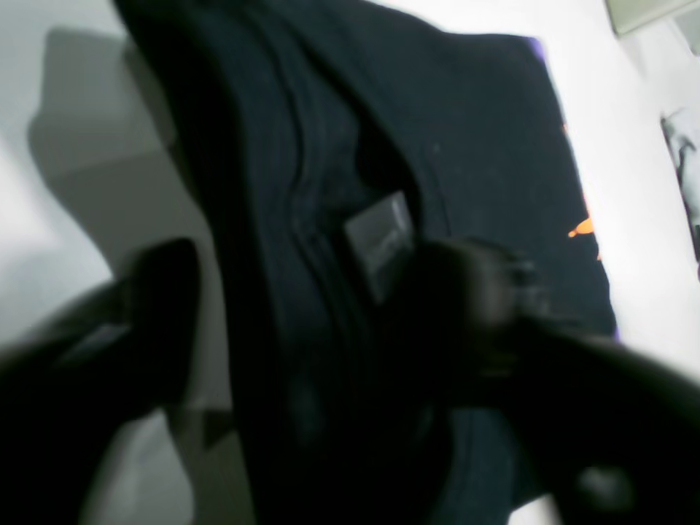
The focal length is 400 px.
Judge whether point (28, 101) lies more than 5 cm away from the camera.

Yes

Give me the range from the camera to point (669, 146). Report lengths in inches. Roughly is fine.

I'd estimate 24 in.

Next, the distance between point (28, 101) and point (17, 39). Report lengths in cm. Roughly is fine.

Around 2 cm.

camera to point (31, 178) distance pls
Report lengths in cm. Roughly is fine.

It's roughly 10 cm from the lens.

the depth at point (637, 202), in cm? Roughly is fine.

It's roughly 45 cm from the lens.

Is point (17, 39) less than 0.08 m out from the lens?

No

